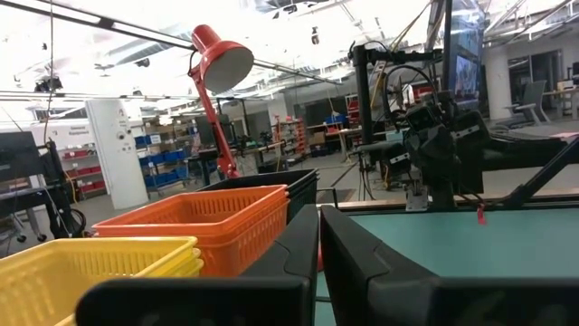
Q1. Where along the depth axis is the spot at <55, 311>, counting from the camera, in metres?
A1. 0.228 metres

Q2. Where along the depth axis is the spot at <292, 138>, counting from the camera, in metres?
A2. 4.791 metres

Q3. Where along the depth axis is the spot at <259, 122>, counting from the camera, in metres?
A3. 4.788 metres

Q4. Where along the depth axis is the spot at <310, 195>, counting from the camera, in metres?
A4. 0.394 metres

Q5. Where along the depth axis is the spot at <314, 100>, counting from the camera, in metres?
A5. 4.785 metres

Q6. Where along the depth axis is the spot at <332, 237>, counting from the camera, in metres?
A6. 0.082 metres

